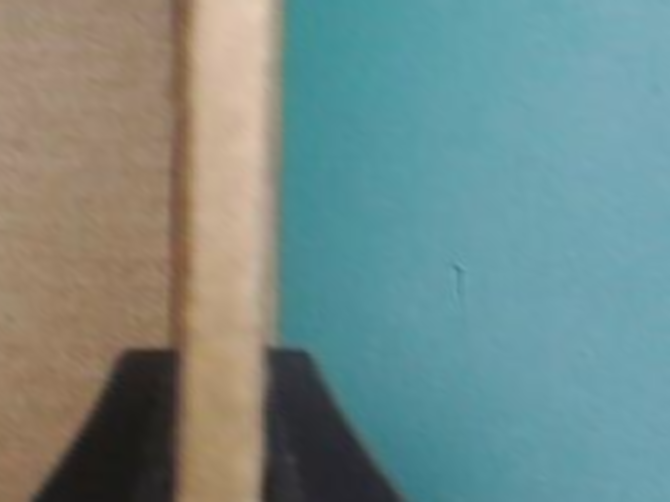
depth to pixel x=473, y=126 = 42.0 centimeters
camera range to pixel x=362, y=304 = 40.1 centimeters
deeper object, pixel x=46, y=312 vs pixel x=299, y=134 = pixel x=299, y=134
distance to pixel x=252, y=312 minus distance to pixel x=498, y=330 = -30.6 centimeters
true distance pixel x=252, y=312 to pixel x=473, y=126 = 34.0 centimeters
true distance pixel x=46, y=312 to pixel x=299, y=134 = 26.4 centimeters
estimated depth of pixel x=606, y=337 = 38.8 centimeters
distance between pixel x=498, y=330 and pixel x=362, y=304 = 4.2 centimeters
